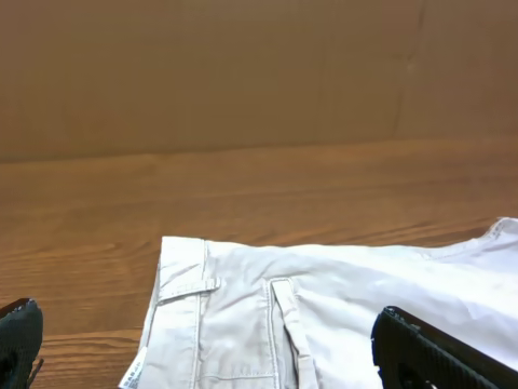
How far are the pincers' tips from the shorts @ (317, 313)? Use inches. Roughly is fine. Spell it out. -> eight inches
